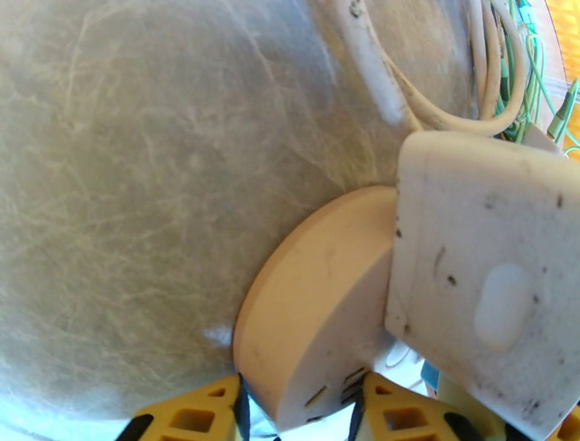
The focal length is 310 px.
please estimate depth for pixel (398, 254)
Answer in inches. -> 2.8 in
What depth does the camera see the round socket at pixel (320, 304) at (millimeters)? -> 70 mm
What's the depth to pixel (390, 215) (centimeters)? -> 7.9 cm
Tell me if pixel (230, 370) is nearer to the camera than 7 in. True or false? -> true
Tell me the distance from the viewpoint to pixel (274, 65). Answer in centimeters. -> 6.5 cm
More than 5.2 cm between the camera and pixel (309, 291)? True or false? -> true
